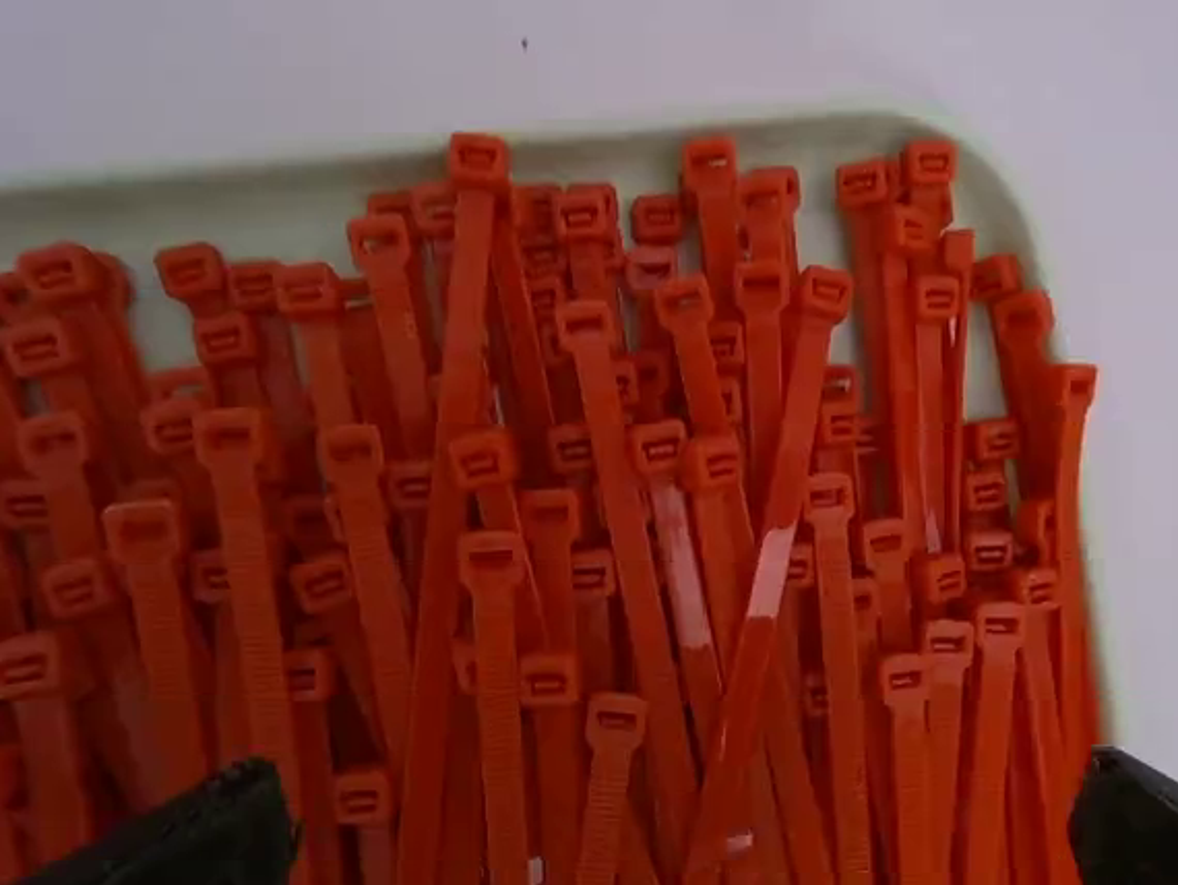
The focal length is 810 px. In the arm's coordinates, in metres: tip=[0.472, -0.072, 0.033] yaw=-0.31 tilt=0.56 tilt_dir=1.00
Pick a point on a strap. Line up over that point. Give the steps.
Strap: at (616, 714)
Where the gripper would land: (647, 738)
Offset right in the image ≈ -0.004 m
Offset up in the image ≈ 0.004 m
Image right, in the arm's axes = (cos(yaw), sin(yaw)) = (cos(-0.31), sin(-0.31)) = (0.952, -0.305)
Image up, in the arm's axes = (-sin(yaw), cos(yaw)) = (0.305, 0.952)
Move = offset right * image right + offset up * image up = -0.004 * (0.952, -0.305) + 0.004 * (0.305, 0.952) = (-0.003, 0.005) m
New position = tip + move = (0.472, -0.072) + (-0.003, 0.005) = (0.469, -0.067) m
Distance to move = sqrt((-0.003)^2 + 0.005^2) = 0.006 m
Lined up already (within 0.02 m)? 0.006 < 0.02, so yes
